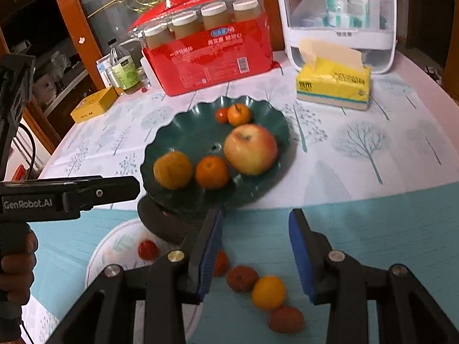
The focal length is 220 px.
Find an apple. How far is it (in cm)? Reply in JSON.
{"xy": [251, 149], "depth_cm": 25.7}
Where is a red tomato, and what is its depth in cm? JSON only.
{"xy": [147, 251], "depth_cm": 22.7}
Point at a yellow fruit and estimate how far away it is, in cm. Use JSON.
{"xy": [269, 291], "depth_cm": 17.3}
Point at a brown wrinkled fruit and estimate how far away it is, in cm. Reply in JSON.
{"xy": [241, 278], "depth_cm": 18.8}
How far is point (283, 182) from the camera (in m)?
0.287
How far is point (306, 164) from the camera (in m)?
0.298
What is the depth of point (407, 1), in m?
1.790
